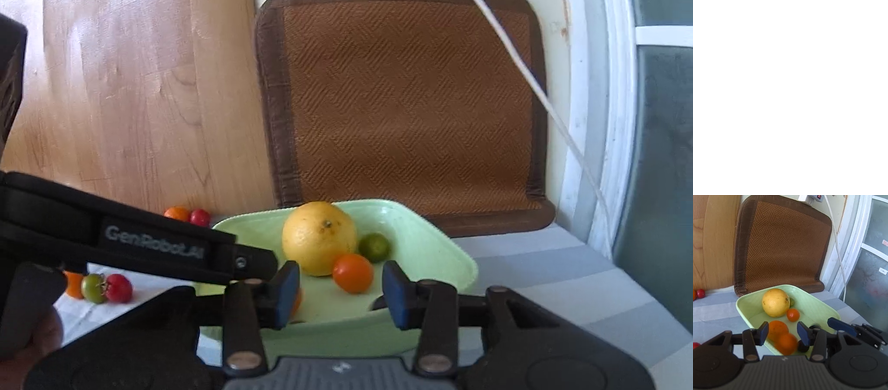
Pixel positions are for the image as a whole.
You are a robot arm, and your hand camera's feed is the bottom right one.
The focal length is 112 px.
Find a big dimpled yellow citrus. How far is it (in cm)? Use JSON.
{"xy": [776, 302], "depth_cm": 22.3}
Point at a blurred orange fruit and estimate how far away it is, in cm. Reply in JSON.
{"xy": [787, 343], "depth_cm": 16.3}
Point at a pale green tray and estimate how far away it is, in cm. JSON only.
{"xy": [813, 300], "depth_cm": 27.4}
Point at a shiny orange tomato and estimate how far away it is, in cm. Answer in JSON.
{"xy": [793, 315], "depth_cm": 24.1}
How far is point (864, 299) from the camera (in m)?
0.415
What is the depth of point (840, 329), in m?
0.164
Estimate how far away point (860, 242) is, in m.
0.356
